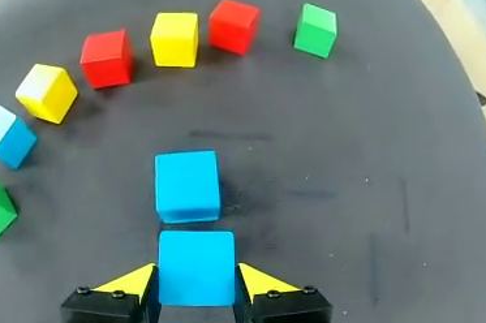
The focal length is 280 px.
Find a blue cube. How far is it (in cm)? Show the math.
Pixel: (196, 265)
Endpoints: (158, 268), (235, 268)
Apparent size = 235 - 158 = 77 px
True size ~ 2.8 cm
Depth = focal length * true size / apparent size = 280 * 2.8 / 77 = 10.2 cm
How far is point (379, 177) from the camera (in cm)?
16.2
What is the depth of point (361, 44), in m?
0.21
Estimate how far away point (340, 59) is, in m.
0.20
